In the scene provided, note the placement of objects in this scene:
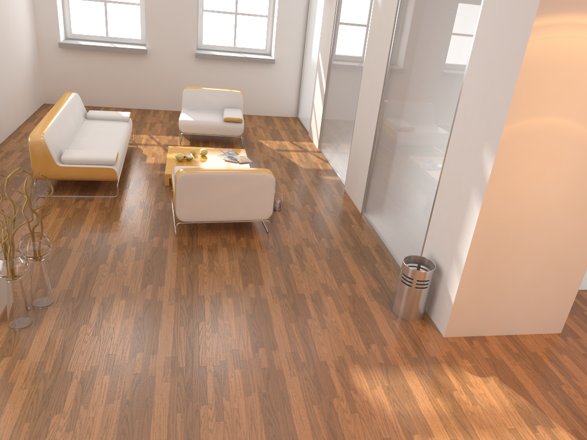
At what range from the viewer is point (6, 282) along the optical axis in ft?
10.8

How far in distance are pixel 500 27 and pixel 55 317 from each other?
11.6ft

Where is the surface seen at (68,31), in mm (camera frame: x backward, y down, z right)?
(-8295, -3073, -3672)

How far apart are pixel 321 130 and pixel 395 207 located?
9.99ft

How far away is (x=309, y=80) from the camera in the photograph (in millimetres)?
8381

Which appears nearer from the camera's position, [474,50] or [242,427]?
[242,427]

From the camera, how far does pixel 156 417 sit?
113 inches

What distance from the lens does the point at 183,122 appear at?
711 cm

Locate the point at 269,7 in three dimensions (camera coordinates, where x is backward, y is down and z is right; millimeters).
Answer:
(-8654, -3625, -405)

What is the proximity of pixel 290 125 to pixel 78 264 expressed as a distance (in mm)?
5233

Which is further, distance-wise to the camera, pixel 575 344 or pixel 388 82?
pixel 388 82

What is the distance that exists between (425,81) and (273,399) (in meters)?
2.79

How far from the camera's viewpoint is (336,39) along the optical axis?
681cm

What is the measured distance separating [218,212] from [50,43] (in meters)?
5.30

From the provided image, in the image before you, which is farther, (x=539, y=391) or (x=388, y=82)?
(x=388, y=82)

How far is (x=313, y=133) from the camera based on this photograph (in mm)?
7974

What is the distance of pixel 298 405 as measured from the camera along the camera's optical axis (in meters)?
3.05

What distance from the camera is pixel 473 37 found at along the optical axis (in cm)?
347

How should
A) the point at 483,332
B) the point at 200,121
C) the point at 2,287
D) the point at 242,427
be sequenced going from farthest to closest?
the point at 200,121 → the point at 483,332 → the point at 2,287 → the point at 242,427

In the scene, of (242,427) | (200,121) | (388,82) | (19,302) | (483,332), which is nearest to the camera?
(242,427)

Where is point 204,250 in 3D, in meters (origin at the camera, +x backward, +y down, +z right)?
(-4.61, 0.27, -0.81)

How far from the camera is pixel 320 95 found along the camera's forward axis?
754 centimetres

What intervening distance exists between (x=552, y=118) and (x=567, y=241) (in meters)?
0.96
